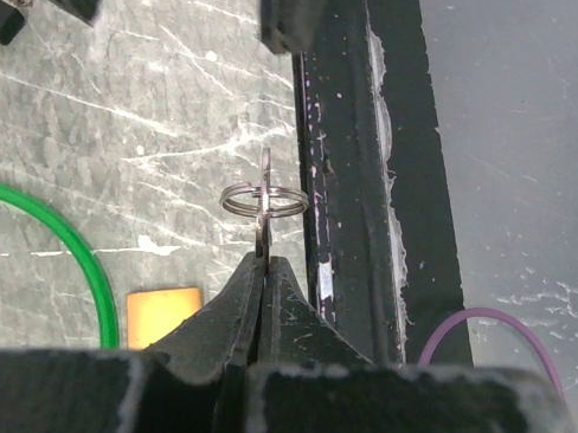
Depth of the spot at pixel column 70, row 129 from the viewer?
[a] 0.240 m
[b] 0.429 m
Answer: [b] 0.429 m
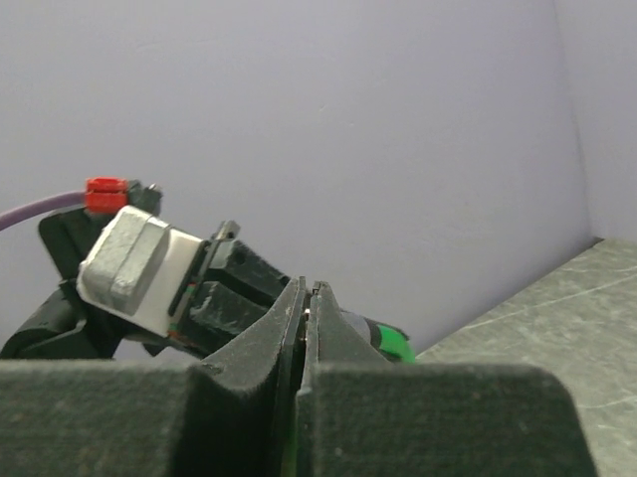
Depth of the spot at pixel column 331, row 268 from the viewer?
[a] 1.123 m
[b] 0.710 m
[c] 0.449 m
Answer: [b] 0.710 m
